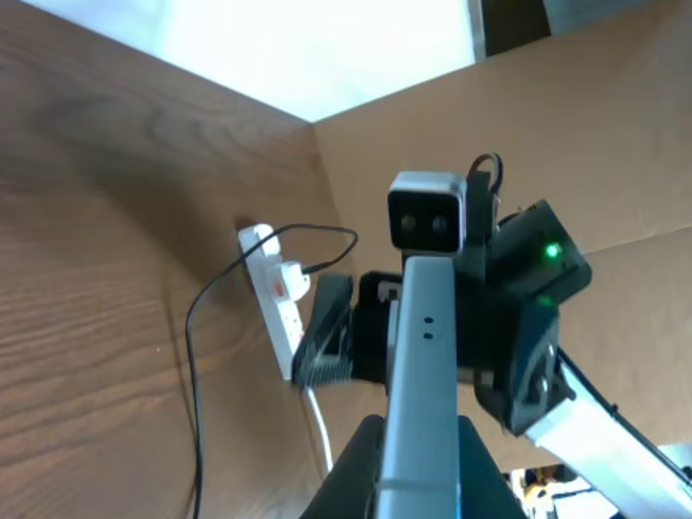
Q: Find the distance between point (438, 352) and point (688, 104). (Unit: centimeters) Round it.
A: About 102 centimeters
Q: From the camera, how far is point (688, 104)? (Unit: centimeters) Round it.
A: About 85 centimeters
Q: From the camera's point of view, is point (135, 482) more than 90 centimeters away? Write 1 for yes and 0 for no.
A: 0
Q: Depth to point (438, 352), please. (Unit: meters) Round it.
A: About 0.08 meters
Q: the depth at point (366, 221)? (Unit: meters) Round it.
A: About 1.08 meters
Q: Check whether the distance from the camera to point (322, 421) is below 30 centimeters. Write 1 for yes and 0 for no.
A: 0
